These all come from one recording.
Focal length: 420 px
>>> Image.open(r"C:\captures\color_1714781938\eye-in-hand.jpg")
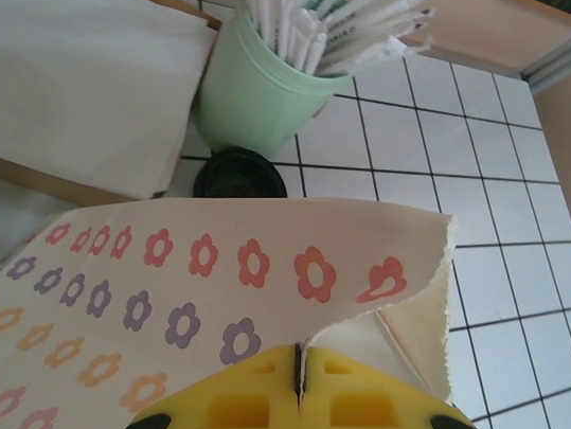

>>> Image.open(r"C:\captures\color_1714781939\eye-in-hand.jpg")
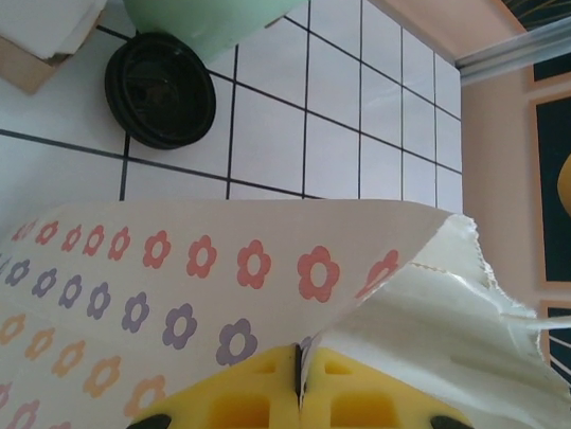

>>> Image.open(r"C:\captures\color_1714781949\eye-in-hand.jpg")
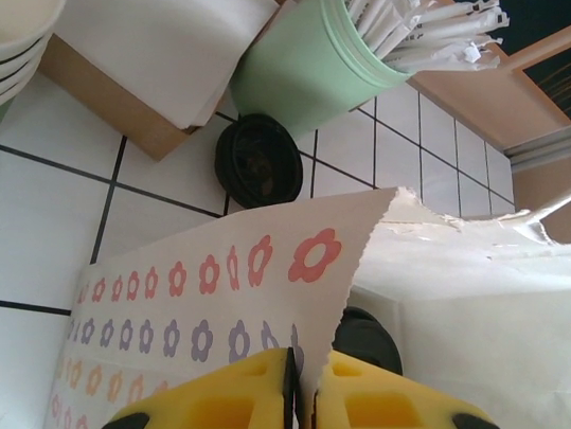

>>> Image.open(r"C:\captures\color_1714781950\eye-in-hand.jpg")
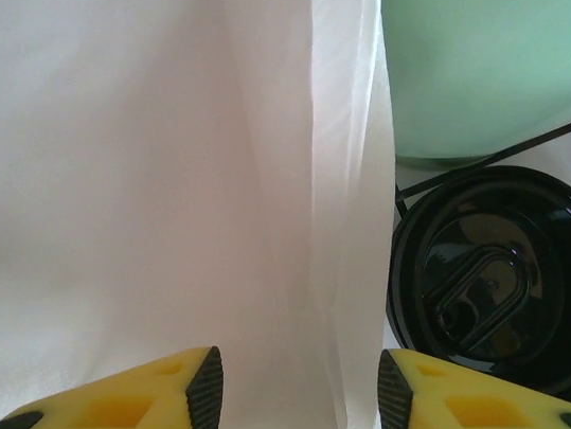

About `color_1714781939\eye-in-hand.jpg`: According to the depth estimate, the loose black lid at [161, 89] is 34.8 cm from the camera.
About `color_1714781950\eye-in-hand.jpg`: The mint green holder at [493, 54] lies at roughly 8.3 cm from the camera.
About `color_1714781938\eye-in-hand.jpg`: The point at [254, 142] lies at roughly 39.8 cm from the camera.
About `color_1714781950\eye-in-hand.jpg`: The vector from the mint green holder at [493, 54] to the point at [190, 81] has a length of 8.8 cm.
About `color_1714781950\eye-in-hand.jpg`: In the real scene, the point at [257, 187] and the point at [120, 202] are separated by 4.3 cm, point to point.
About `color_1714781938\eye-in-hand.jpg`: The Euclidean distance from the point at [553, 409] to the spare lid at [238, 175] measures 49.6 cm.
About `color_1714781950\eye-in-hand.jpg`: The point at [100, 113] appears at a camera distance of 13.6 cm.
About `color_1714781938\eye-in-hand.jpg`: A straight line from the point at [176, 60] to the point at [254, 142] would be 10.4 cm long.
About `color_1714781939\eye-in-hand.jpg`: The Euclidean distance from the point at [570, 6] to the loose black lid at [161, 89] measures 66.2 cm.
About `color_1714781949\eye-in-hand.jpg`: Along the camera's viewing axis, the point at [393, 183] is 55.2 cm out.
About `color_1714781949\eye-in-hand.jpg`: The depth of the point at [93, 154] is 32.2 cm.
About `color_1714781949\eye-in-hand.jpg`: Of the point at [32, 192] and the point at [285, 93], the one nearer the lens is the point at [32, 192].
